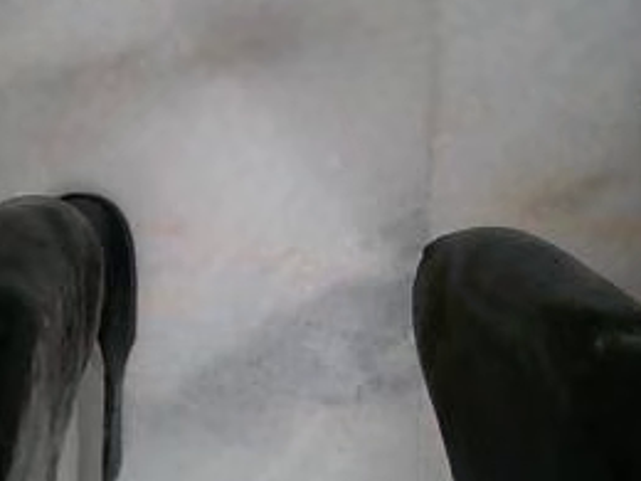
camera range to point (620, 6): 68.2 cm.
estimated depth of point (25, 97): 60.9 cm.
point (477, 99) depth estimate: 66.8 cm.
